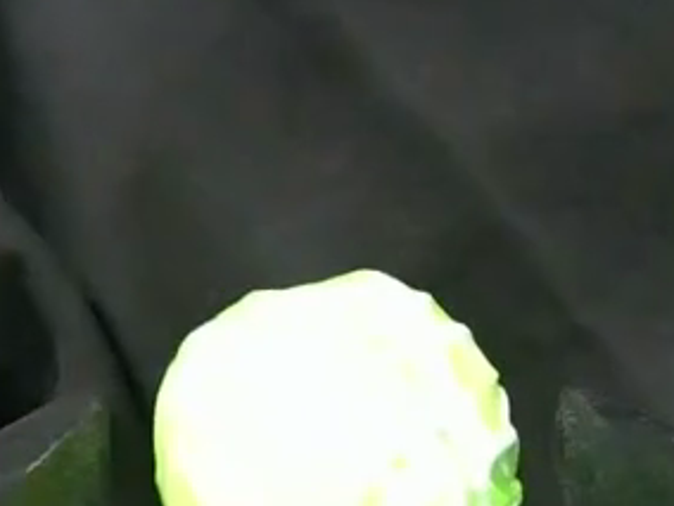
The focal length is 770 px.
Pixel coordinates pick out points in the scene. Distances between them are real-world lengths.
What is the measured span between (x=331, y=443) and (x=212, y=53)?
6.1 centimetres

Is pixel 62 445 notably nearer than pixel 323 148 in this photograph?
Yes

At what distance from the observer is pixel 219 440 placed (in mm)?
88

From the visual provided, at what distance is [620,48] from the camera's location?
11.9 cm

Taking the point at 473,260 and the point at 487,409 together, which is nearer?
the point at 487,409

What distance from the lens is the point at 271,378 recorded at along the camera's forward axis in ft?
0.297

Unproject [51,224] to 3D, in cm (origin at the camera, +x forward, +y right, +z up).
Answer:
(11.3, -4.3, 0.4)

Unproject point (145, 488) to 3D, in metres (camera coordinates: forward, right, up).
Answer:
(0.115, -0.029, -0.036)

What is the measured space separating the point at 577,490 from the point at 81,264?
76 millimetres

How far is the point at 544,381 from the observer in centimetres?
12.4

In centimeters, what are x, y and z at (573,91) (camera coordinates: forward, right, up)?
(11.9, 3.5, 2.4)

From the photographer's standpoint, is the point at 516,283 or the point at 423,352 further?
the point at 516,283

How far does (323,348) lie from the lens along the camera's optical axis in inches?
3.66

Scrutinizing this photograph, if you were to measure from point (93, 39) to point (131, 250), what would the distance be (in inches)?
1.26

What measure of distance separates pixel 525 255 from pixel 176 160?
5.6 cm

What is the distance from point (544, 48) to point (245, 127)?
0.046 meters

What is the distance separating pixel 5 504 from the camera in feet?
0.227

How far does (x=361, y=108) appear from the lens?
117 millimetres

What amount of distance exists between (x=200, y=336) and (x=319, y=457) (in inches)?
0.93

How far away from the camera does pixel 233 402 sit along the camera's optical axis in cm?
9.0

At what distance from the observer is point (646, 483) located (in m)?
0.087
